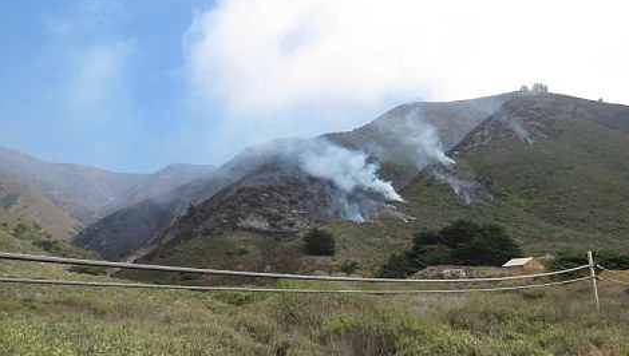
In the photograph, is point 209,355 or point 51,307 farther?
point 51,307

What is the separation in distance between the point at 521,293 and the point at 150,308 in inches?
623

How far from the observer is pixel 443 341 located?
26.7ft

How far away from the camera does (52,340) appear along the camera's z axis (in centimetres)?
655

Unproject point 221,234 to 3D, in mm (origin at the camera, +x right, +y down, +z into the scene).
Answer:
(-15981, 9899, 81008)

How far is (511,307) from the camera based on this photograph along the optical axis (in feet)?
44.3

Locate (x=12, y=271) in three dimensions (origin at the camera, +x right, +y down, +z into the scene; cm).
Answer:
(-2031, 629, 3236)

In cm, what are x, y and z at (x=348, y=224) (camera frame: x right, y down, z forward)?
(556, 746, 7399)

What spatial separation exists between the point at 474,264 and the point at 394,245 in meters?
20.2

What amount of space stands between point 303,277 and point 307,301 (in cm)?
685

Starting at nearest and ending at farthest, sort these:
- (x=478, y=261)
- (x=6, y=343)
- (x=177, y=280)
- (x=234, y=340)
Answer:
1. (x=6, y=343)
2. (x=234, y=340)
3. (x=478, y=261)
4. (x=177, y=280)

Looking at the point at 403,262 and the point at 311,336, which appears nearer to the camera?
the point at 311,336

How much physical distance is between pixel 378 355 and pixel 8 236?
5606cm

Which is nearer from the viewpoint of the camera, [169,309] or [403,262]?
[169,309]

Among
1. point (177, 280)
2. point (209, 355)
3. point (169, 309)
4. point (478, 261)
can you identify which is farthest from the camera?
point (177, 280)

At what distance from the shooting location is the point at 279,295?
14.6 m

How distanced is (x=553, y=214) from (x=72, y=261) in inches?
3272

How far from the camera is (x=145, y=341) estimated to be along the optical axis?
6.59m

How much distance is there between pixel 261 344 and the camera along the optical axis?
29.2 feet

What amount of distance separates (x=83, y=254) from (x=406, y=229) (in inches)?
2144

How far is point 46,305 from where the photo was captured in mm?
16925

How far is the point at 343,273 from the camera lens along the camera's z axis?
48.4m

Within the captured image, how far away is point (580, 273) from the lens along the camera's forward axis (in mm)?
32081
